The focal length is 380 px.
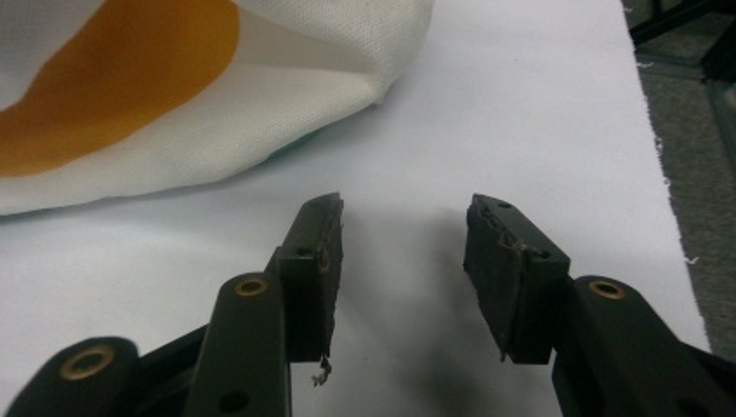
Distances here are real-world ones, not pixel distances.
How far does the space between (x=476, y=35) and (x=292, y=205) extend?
0.405 ft

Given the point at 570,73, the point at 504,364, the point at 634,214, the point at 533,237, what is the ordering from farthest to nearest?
the point at 570,73 > the point at 634,214 > the point at 504,364 > the point at 533,237

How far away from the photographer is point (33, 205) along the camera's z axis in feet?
0.402

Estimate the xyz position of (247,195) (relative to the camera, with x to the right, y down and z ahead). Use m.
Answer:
(-0.042, -0.004, 0.134)

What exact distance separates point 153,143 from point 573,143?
0.150 metres

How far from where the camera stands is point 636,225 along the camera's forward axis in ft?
0.412

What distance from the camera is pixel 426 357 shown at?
105 millimetres

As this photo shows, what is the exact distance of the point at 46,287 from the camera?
0.381 feet

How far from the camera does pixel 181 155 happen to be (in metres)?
0.121

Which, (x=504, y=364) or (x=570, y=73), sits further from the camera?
(x=570, y=73)

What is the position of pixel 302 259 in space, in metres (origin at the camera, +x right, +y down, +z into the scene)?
(-0.012, 0.009, 0.069)

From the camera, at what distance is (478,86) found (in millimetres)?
161

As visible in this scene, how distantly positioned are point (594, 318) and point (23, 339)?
0.475ft

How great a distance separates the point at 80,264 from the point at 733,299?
995 millimetres

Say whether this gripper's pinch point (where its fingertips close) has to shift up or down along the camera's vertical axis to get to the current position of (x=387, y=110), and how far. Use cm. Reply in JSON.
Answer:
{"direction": "up", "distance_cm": 4.6}

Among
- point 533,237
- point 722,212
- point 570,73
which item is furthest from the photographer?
point 722,212

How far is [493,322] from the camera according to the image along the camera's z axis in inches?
3.19

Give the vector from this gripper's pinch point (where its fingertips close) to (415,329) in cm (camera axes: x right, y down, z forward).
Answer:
(0.5, 2.9, -0.3)

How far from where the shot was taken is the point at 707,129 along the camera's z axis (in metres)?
0.927

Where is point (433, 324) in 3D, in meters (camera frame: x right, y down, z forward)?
(0.019, 0.034, 0.110)

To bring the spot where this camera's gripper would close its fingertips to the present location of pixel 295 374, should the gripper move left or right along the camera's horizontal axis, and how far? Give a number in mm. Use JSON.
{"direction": "left", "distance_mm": 28}

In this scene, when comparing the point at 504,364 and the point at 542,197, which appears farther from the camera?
the point at 542,197

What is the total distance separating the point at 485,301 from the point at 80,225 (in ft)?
0.435

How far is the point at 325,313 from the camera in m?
0.073

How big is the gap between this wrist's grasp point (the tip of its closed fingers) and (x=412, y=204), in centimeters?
2.1

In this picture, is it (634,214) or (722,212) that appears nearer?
(634,214)

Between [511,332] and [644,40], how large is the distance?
1300 mm
